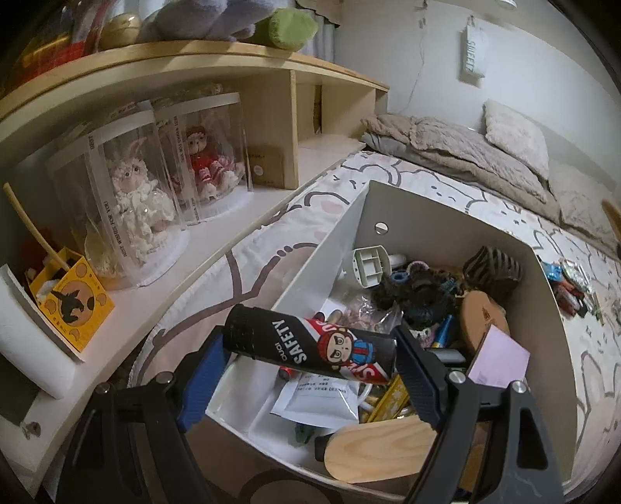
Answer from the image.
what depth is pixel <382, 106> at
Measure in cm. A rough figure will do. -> Maybe 107 cm.
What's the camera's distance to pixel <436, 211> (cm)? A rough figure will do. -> It's roughly 28 cm from the lens.
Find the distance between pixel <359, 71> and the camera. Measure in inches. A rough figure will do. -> Its depth is about 39 in.
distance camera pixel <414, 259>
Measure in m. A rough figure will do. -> Roughly 0.33 m from the viewpoint.
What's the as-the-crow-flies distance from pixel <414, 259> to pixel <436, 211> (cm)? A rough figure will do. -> 8 cm or so.
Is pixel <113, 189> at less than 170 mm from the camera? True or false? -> False.
